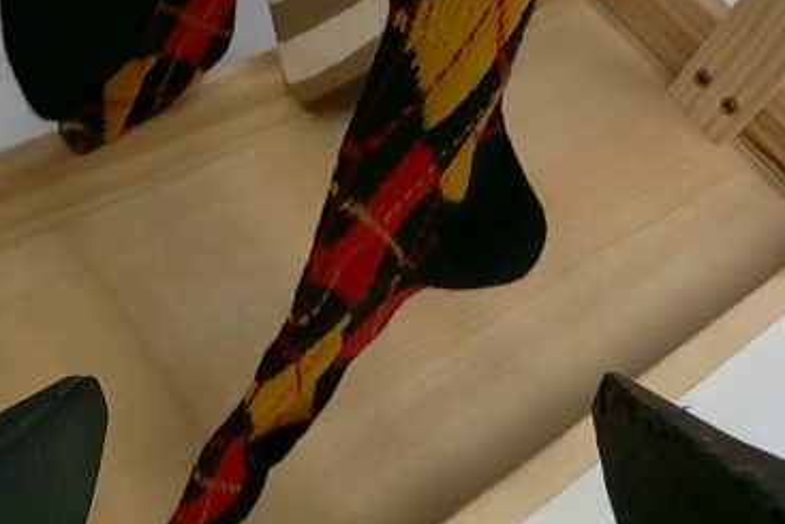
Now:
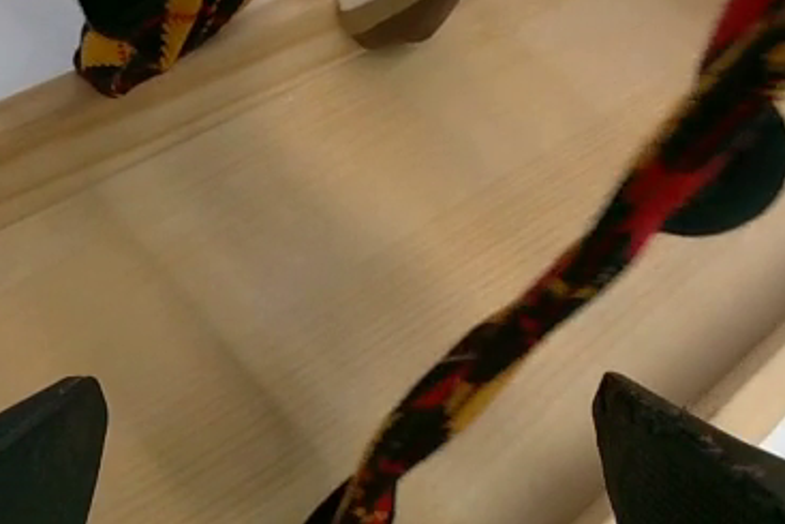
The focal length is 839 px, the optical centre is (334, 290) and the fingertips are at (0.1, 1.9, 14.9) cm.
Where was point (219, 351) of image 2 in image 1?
[160, 365]
